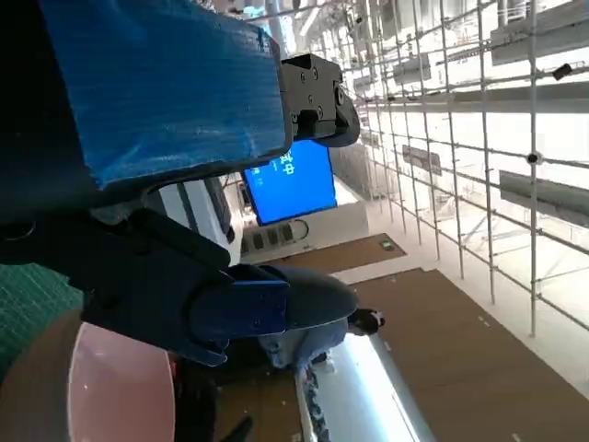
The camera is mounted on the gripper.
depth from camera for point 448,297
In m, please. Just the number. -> 3.22
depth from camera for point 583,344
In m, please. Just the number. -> 2.51
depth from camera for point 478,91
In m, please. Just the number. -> 3.06
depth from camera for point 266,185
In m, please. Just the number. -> 1.43
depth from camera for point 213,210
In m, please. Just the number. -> 1.24
